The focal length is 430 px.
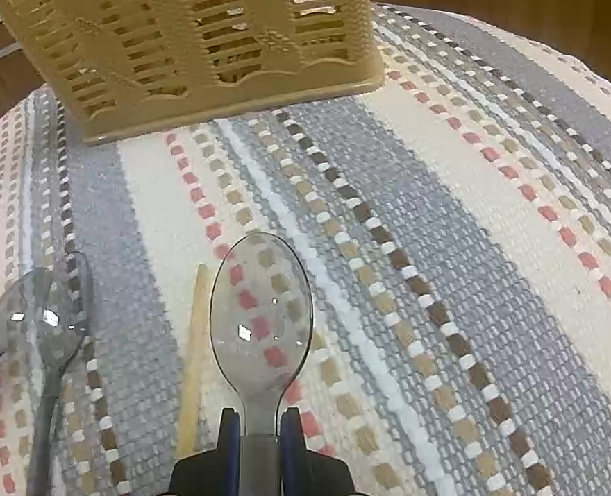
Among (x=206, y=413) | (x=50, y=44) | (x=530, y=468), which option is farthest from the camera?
(x=50, y=44)

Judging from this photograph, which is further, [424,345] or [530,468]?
[424,345]

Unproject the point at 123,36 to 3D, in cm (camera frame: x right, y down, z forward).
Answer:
(-8.5, -10.9, 17.9)

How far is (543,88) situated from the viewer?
207 mm

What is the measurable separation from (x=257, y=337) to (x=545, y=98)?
0.20 meters

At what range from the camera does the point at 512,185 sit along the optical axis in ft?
0.55

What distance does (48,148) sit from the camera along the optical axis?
0.25 m

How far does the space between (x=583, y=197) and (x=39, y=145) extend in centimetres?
32.8

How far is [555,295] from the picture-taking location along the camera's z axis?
0.14 m

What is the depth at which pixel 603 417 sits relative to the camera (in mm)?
110

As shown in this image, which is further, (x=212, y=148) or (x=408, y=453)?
(x=212, y=148)

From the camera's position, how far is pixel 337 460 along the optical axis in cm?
9.2

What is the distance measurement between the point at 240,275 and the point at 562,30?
43.2 centimetres

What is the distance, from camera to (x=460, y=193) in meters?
0.17

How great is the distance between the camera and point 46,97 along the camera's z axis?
29.9cm

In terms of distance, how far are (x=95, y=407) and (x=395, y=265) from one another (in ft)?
0.41

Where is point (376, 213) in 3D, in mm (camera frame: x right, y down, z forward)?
(28, -14, 170)

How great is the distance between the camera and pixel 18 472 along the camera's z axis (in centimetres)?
12.6

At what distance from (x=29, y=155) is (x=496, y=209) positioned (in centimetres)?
29.0

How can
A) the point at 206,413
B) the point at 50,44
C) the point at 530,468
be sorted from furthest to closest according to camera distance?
the point at 50,44 → the point at 206,413 → the point at 530,468

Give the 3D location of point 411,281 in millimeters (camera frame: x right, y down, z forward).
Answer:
(38, 11, 149)

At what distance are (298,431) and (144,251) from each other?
0.370 ft

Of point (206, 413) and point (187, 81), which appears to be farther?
point (187, 81)
